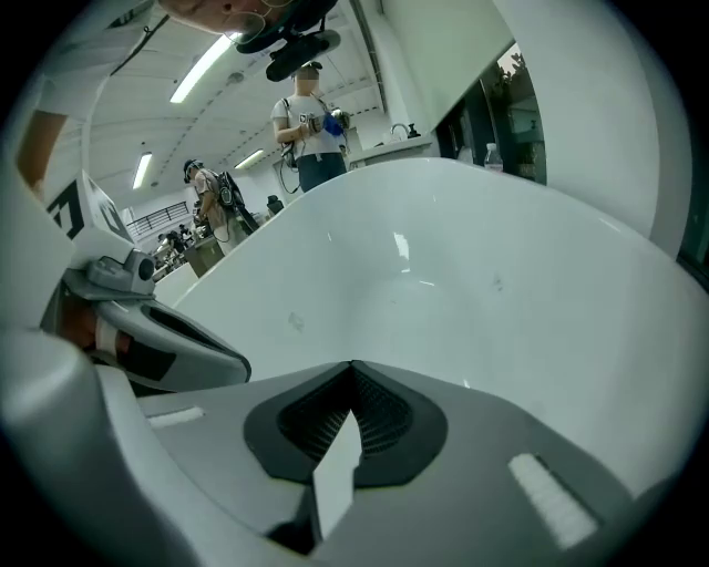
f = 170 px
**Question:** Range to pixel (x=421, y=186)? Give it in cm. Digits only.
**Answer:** 65.9

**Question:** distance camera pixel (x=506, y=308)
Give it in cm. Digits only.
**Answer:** 28.1

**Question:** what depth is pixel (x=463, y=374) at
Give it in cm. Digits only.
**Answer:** 35.8

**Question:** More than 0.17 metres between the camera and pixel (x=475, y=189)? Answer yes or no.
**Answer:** yes

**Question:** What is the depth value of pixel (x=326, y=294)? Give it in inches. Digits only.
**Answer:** 24.5

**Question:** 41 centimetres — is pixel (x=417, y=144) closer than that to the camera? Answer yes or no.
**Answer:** no

